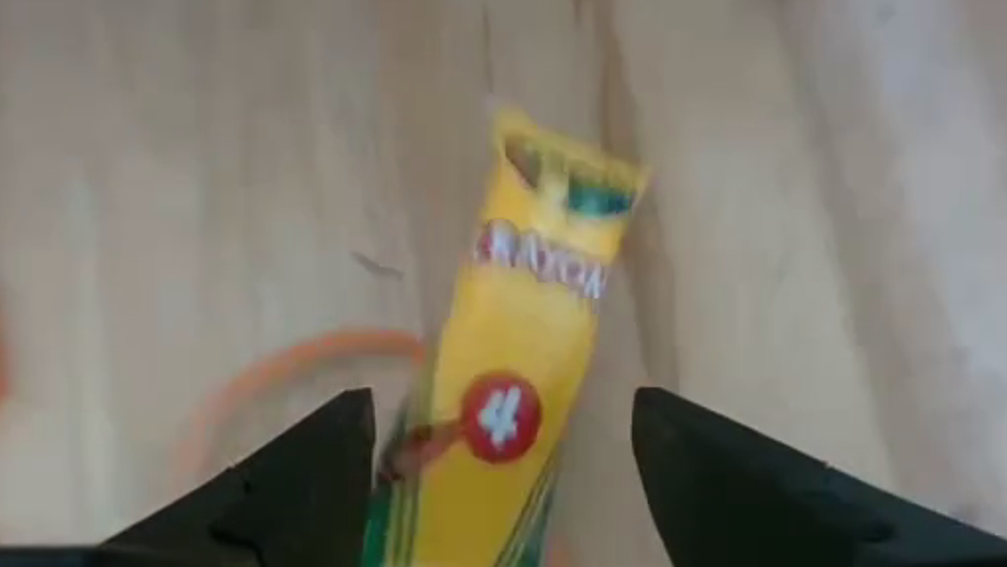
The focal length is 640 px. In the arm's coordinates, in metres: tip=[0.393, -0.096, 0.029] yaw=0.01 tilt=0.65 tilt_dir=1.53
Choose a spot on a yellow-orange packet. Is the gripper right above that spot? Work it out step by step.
Yellow-orange packet: at (516, 362)
Going straight down, the gripper lands at: (506, 408)
Error right in the picture ≈ 0.001 m
Error up in the picture ≈ 0.007 m
Picture right, in the arm's axes = (cos(yaw), sin(yaw)) = (cos(0.01), sin(0.01)) = (1.000, 0.010)
Picture up, in the arm's axes = (-sin(yaw), cos(yaw)) = (-0.010, 1.000)
Move = error right × picture right + error up × picture up = 0.001 × (1.000, 0.010) + 0.007 × (-0.010, 1.000) = (0.001, 0.007) m
New position = tip + move = (0.393, -0.096) + (0.001, 0.007) = (0.394, -0.089) m
Distance to move = √(0.001² + 0.007²) = 0.007 m
Lined up (within 0.02 m)? 0.007 < 0.02, so yes
